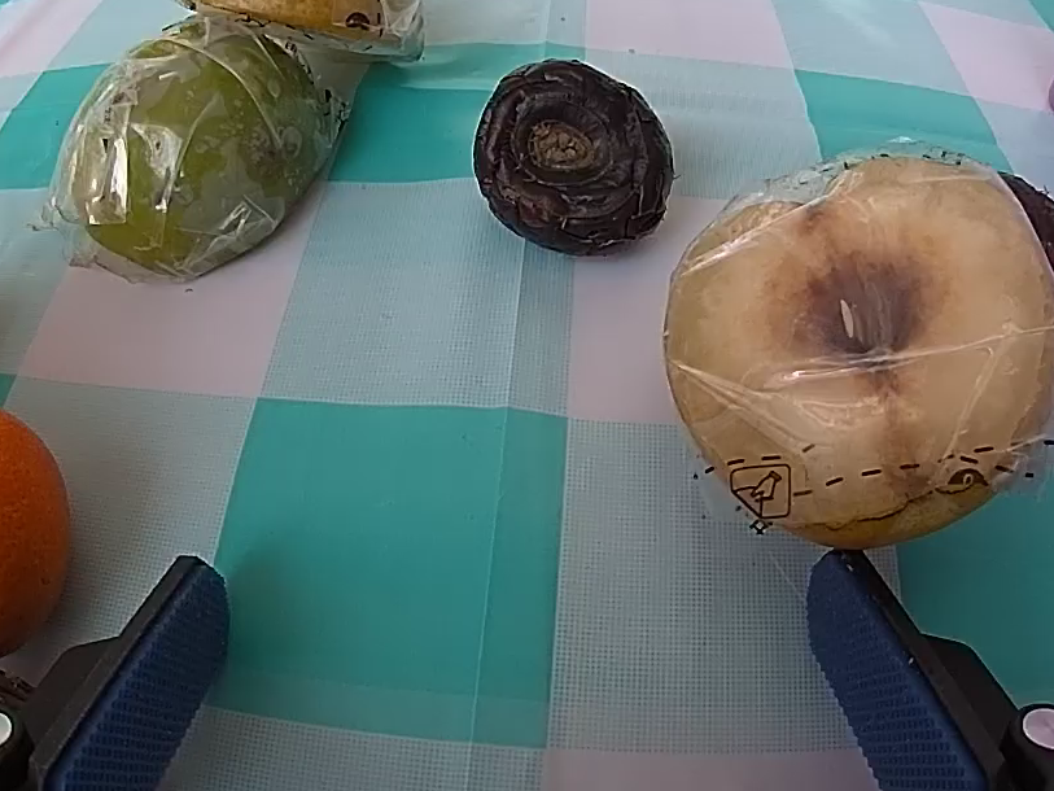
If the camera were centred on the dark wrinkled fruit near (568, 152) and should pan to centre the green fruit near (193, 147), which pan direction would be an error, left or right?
Right
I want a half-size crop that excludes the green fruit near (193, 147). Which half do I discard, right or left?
Left
